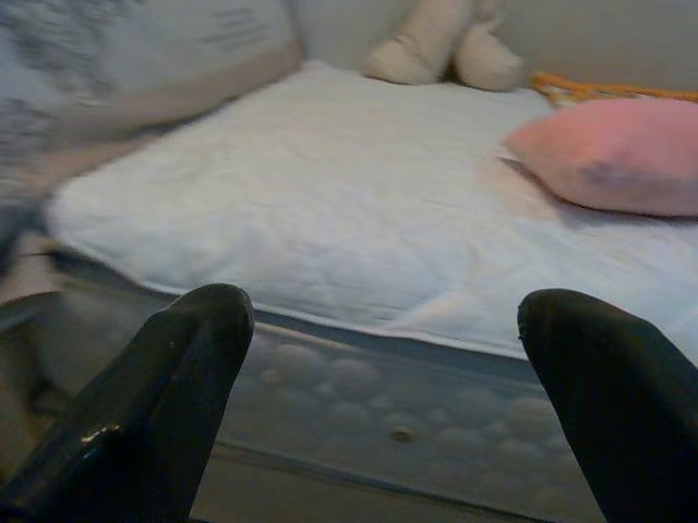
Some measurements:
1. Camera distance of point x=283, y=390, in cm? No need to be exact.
54 cm
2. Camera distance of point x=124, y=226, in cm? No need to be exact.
52 cm
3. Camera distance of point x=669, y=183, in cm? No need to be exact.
57 cm
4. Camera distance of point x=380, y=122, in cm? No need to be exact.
95 cm
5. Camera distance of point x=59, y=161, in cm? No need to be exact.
58 cm
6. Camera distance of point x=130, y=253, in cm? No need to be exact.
51 cm
